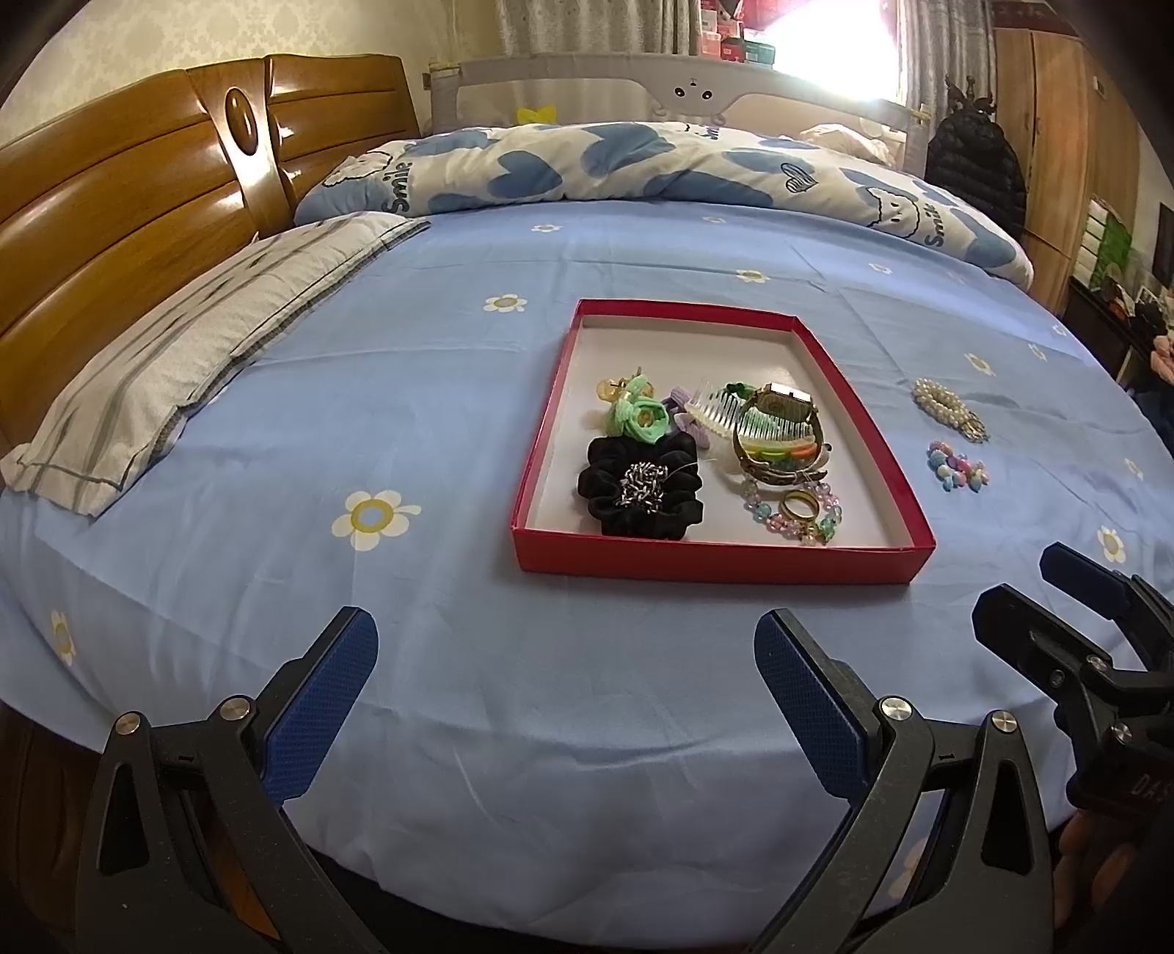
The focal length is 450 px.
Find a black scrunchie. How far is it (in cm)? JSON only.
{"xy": [609, 455], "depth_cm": 24.3}
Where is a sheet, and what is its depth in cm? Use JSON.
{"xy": [577, 759], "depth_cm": 14.3}
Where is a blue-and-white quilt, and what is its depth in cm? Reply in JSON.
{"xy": [609, 160], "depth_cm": 76.4}
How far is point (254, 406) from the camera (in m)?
0.336
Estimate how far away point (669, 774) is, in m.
0.137
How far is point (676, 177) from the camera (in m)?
0.761
